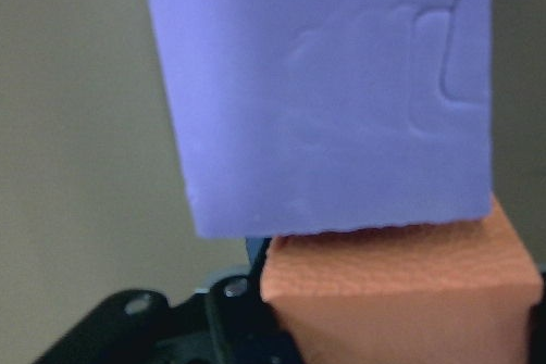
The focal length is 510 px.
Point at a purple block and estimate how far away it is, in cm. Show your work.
Pixel: (322, 14)
Edge pixels: (163, 75), (490, 43)
Size in the image = sqrt((490 - 163)^2 + (75 - 43)^2) = 329 px
Actual size ≈ 5.9 cm
Depth = focal length * actual size / size in the image = 510 * 5.9 / 329 = 9.1 cm
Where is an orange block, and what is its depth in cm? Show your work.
Pixel: (425, 300)
Edge pixels: (261, 288), (542, 288)
Size in the image = 542 - 261 = 281 px
Actual size ≈ 5.5 cm
Depth = focal length * actual size / size in the image = 510 * 5.5 / 281 = 10.0 cm
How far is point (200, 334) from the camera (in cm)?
9.7
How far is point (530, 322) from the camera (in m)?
0.089
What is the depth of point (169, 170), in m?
0.163
